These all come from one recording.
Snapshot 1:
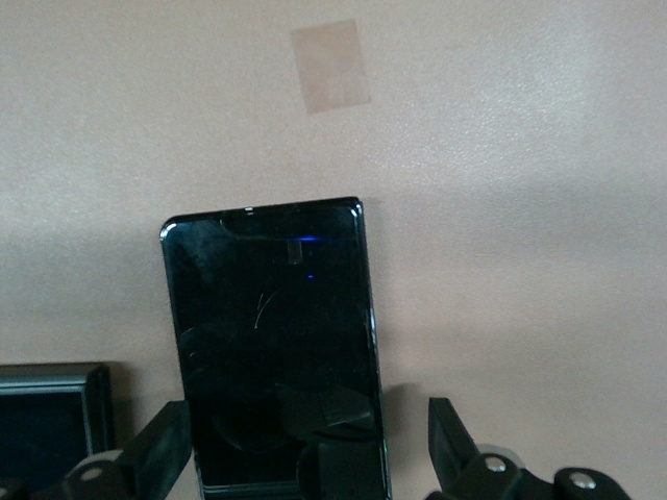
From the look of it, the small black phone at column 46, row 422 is 14.0 centimetres from the camera.
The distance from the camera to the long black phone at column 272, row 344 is 14.1 centimetres.
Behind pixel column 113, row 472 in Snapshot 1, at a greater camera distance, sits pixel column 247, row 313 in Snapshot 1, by 3.5 centimetres.
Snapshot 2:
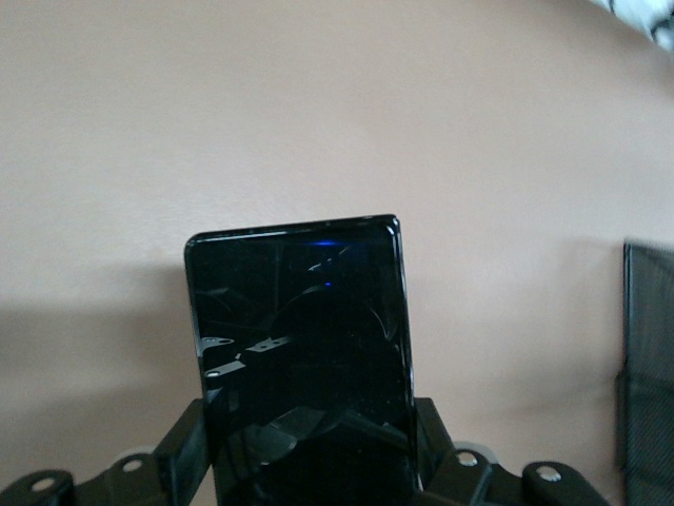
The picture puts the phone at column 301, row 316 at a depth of 13.3 centimetres.
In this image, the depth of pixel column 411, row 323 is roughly 29.1 centimetres.
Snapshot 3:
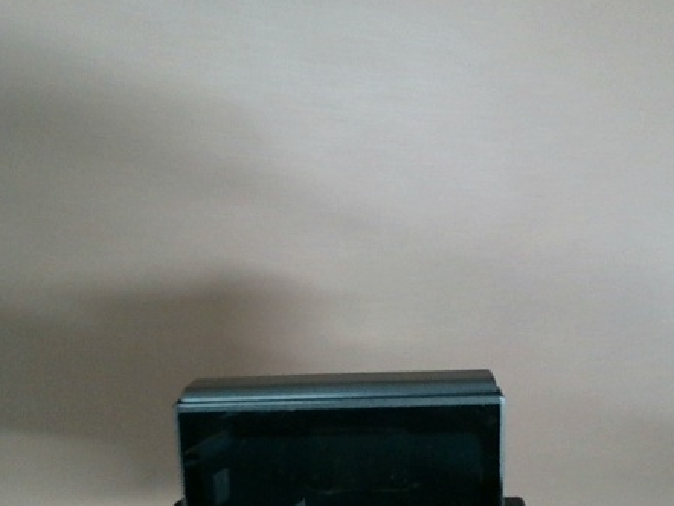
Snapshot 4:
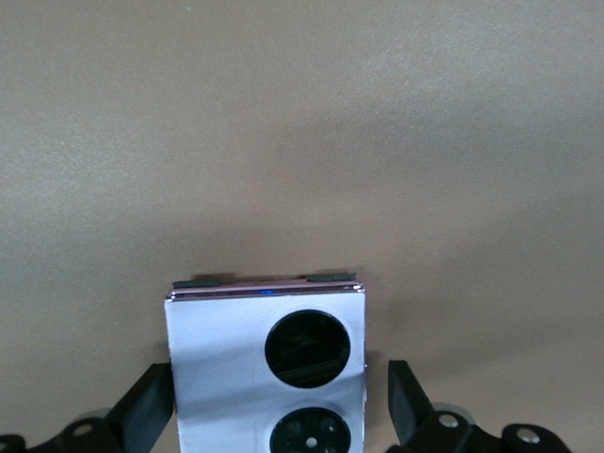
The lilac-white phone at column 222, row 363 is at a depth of 13.7 centimetres.
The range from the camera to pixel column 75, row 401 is 14.8 centimetres.
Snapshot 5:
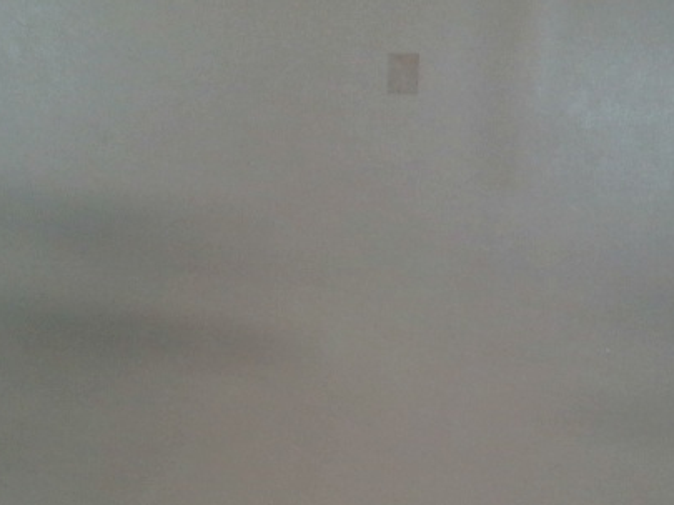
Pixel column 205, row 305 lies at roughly 53.5 centimetres from the camera.
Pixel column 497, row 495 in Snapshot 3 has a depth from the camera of 12.5 centimetres.
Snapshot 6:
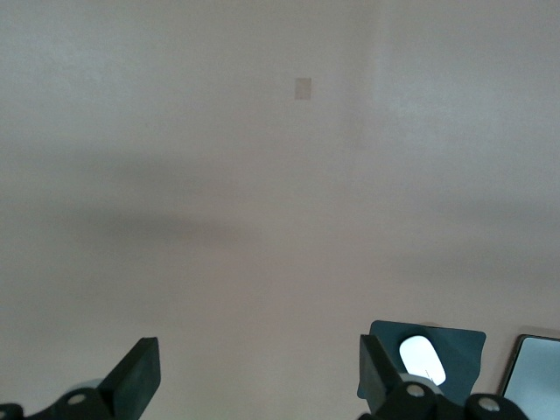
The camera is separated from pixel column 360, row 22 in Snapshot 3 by 21.1 centimetres.
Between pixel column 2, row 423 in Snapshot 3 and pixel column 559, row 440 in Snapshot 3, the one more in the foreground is pixel column 2, row 423 in Snapshot 3.
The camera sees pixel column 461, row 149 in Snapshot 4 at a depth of 14.2 centimetres.
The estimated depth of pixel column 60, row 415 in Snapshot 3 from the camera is 21.7 centimetres.
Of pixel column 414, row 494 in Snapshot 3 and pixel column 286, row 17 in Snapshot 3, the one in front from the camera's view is pixel column 414, row 494 in Snapshot 3.
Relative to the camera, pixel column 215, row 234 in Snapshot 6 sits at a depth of 54.2 centimetres.
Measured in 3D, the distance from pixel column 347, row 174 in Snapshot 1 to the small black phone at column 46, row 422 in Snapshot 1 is 13.7 centimetres.
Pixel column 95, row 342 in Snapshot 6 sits 59.2 centimetres from the camera.
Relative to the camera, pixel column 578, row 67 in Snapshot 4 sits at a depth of 14.0 centimetres.
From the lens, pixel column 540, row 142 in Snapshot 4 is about 14.3 centimetres away.
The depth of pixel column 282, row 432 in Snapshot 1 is 14.4 centimetres.
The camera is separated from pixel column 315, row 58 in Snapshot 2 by 26.7 centimetres.
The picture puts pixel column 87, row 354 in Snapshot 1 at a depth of 15.1 centimetres.
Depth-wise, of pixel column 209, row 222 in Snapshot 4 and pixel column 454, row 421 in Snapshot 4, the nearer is pixel column 454, row 421 in Snapshot 4.
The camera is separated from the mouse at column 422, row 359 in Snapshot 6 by 57.0 centimetres.
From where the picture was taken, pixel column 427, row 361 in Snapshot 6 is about 57.0 centimetres away.
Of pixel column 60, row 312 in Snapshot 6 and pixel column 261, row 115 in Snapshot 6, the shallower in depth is pixel column 261, row 115 in Snapshot 6.
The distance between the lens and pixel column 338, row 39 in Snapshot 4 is 13.1 centimetres.
